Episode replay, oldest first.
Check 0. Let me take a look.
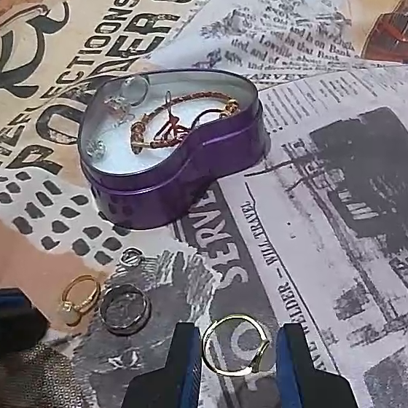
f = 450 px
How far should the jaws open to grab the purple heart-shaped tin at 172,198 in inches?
Around 3.7 inches, I'd say.

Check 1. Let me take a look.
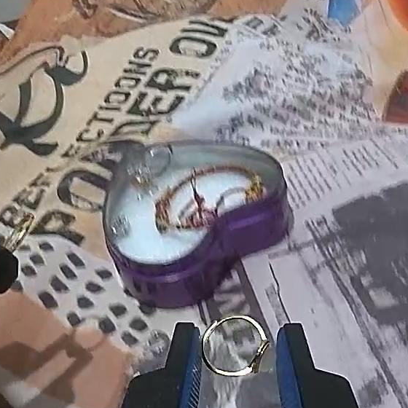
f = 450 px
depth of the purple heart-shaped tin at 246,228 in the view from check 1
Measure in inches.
8.9 inches or so.

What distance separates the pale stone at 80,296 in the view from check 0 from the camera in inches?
Around 7.5 inches.

